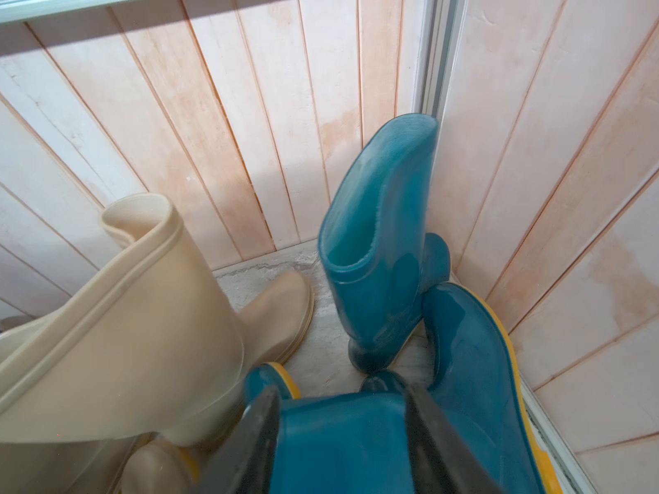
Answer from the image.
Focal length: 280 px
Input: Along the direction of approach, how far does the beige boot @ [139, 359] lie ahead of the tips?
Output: approximately 72 millimetres
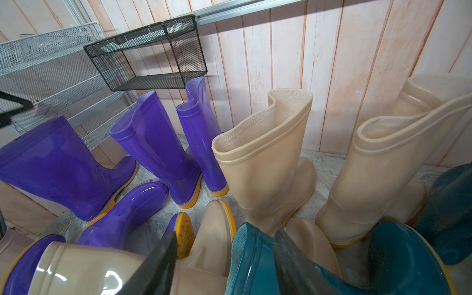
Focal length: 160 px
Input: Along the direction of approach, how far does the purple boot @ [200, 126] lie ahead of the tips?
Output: approximately 231 millimetres
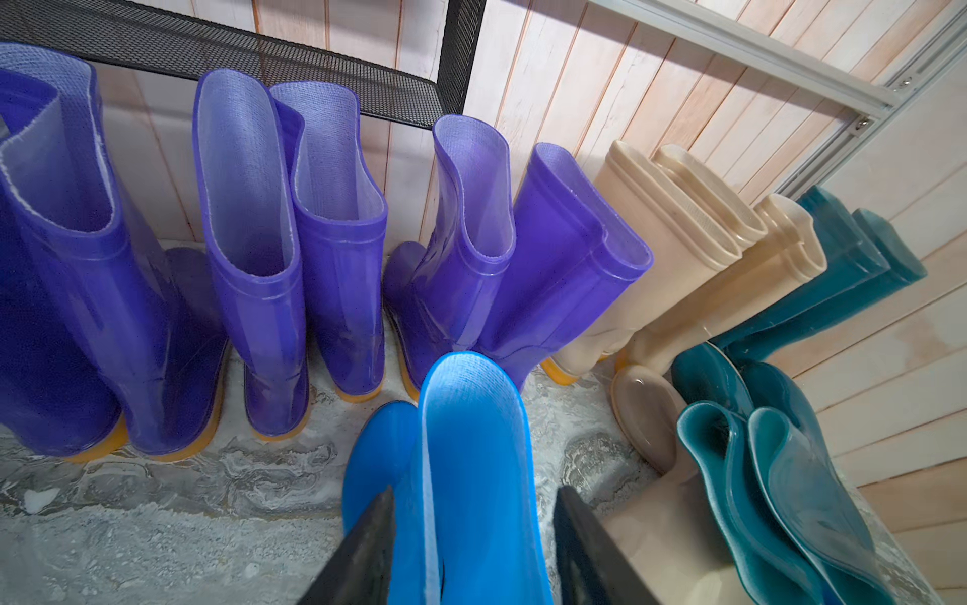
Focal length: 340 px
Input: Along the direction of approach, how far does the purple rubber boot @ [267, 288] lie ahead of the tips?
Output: approximately 79 millimetres
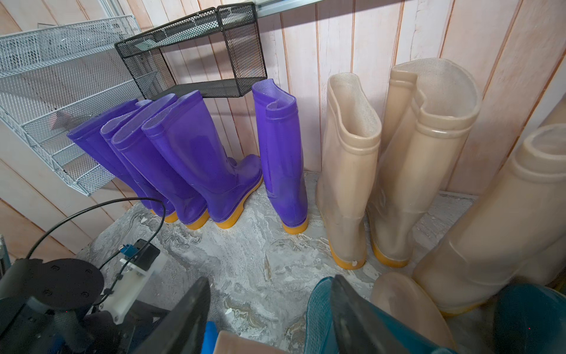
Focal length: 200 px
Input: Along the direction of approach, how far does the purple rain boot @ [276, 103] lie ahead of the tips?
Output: approximately 230 millimetres
